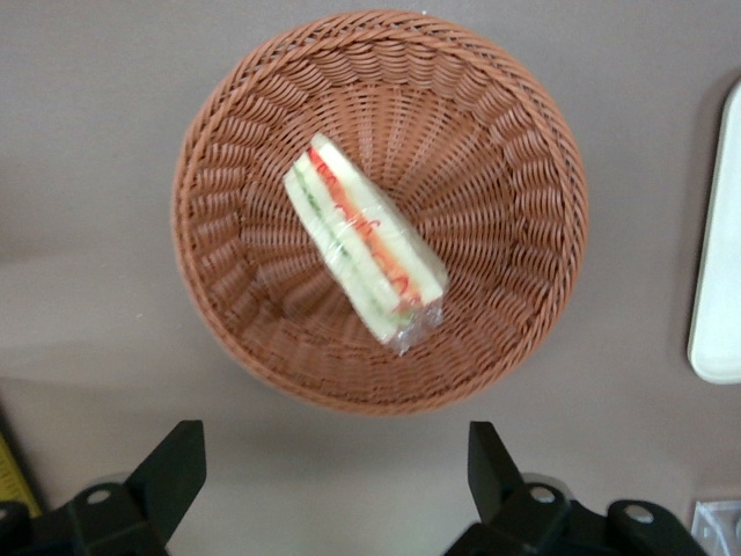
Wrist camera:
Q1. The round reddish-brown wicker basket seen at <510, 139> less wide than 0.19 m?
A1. No.

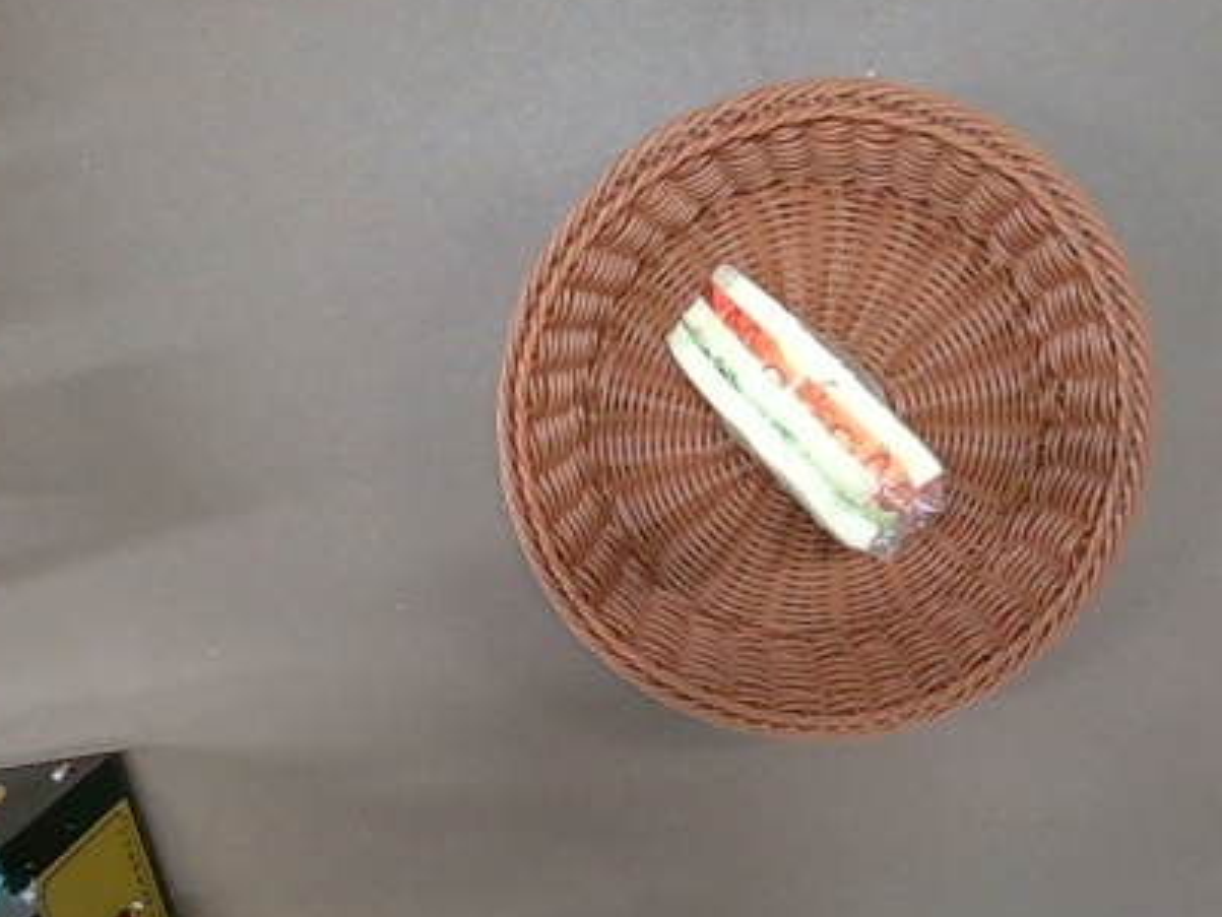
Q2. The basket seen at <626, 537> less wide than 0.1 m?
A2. No.

